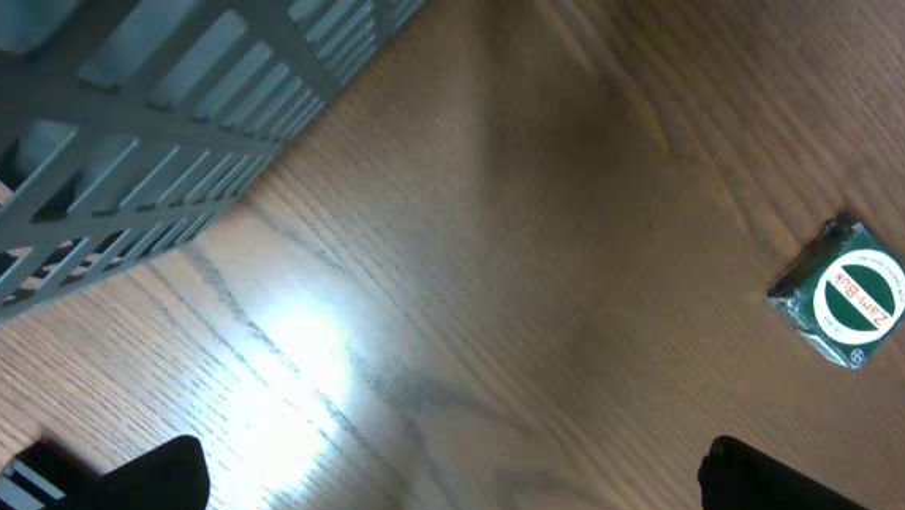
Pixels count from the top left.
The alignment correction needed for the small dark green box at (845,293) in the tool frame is 0.232 meters to the right and 0.063 meters down.
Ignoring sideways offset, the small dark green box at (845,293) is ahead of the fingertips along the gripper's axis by 0.196 meters.
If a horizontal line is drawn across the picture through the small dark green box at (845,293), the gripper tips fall below it.
